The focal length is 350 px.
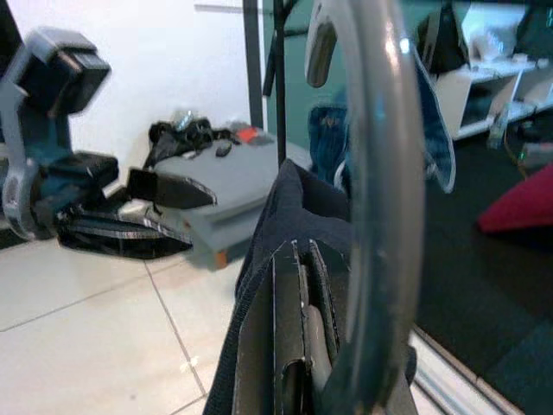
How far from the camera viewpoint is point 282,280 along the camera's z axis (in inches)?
3.05

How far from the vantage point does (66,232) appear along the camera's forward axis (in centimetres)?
22.9

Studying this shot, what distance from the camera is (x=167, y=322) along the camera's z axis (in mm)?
1141

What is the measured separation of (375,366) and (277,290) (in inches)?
0.95

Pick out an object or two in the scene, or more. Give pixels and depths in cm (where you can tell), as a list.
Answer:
- hook (380, 173): 5.8 cm
- cloth (270, 232)

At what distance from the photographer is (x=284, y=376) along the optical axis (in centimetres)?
6.2

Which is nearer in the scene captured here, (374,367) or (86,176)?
(374,367)

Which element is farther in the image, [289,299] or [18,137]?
[18,137]

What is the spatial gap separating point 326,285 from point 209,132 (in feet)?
4.56

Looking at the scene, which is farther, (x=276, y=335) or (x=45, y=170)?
(x=45, y=170)

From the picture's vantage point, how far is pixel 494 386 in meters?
0.92

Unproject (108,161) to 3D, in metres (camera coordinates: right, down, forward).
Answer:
(-0.121, -0.031, 0.257)

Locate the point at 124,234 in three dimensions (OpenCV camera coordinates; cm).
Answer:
(-9.7, 2.0, 22.9)

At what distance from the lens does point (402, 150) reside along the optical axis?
0.06 metres

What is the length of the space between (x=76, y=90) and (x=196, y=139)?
1.16 m

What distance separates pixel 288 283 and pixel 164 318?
1.19 m

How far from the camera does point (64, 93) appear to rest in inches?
8.62

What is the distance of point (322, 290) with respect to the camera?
7.6 cm
